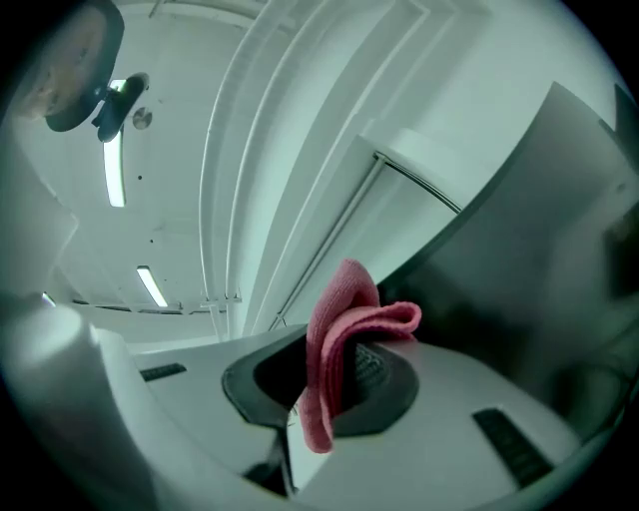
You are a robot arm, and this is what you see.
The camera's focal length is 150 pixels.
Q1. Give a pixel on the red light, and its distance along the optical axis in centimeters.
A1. Can't see any red light

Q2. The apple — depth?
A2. Not in the image

